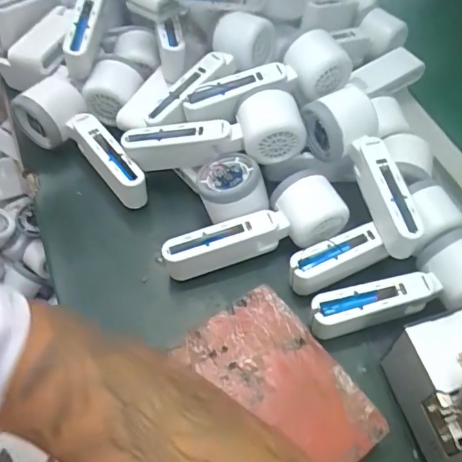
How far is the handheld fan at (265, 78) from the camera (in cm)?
46.5
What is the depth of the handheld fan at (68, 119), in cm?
48.0
